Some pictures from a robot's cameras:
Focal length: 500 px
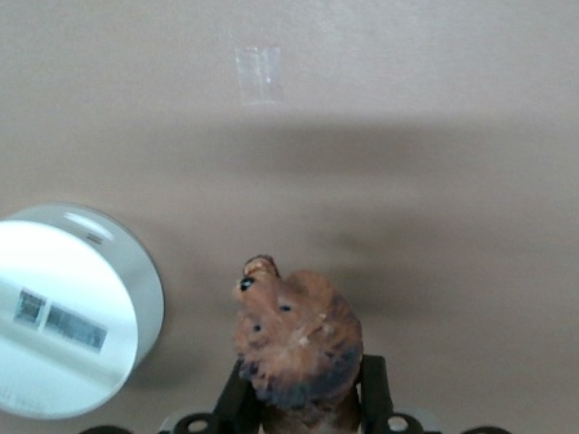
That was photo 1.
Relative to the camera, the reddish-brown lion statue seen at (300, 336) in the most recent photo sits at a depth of 135 millimetres.
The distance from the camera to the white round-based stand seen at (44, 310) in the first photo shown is 295 millimetres.
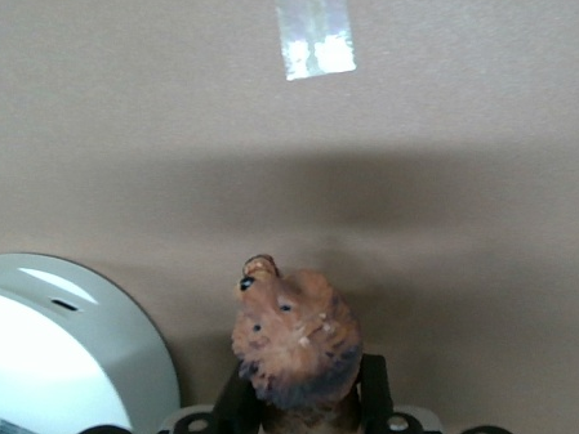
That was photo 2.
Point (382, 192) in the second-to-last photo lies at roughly 277 millimetres from the camera.
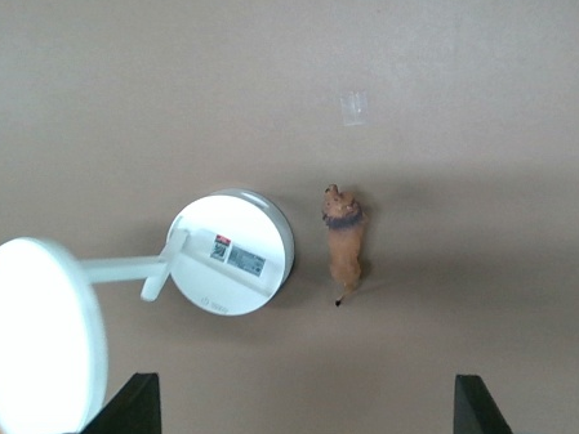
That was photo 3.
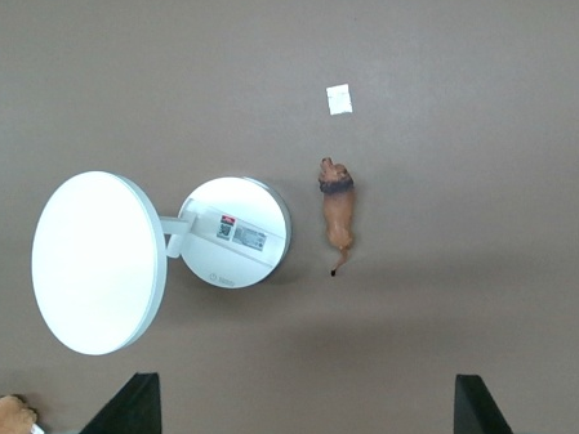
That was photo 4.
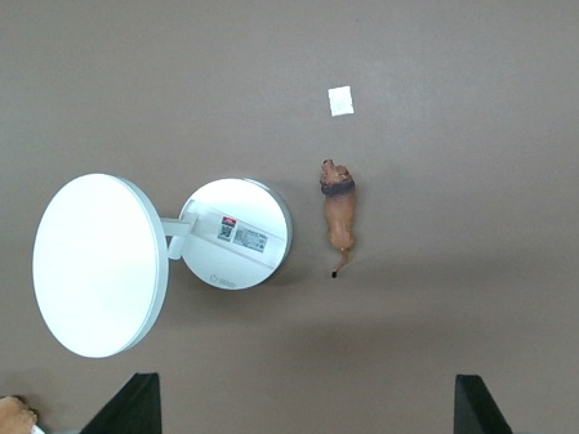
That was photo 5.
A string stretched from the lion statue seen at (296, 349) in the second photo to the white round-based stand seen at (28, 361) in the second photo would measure 98 millimetres.
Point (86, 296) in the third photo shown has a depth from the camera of 262 millimetres.
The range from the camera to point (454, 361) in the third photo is 480 millimetres.
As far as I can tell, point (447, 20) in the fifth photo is 505 millimetres from the camera.
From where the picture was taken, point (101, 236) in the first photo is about 283 millimetres away.
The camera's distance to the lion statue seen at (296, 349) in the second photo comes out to 121 millimetres.
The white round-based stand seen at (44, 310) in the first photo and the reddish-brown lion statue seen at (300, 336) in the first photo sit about 213 millimetres from each other.
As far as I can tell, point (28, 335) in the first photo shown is 298 millimetres from the camera.
